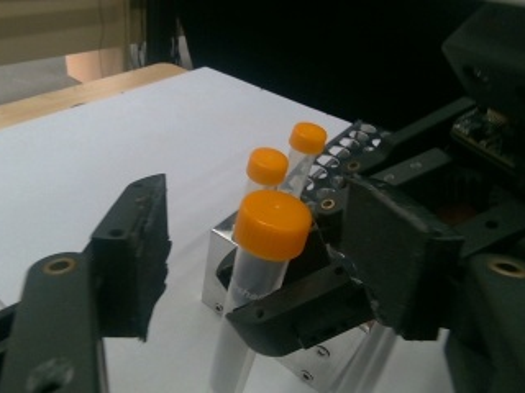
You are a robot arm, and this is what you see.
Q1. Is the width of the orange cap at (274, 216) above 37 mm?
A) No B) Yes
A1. A) No

